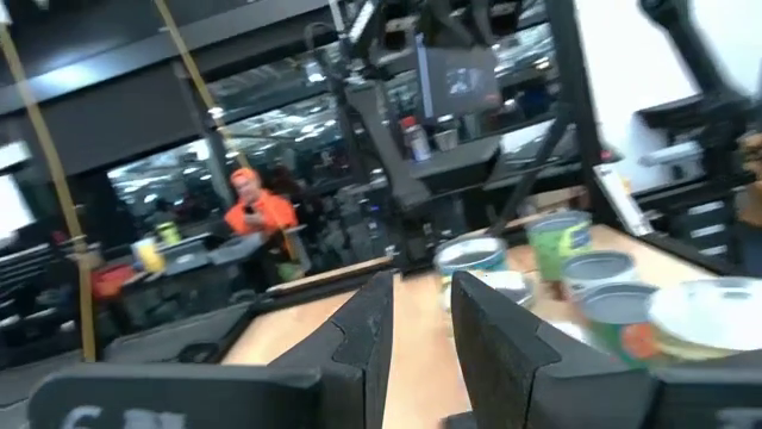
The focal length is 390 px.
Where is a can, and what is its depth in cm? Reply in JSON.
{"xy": [597, 268], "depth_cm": 36.7}
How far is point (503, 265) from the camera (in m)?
0.36
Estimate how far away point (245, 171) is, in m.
3.11
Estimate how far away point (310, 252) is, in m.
3.64
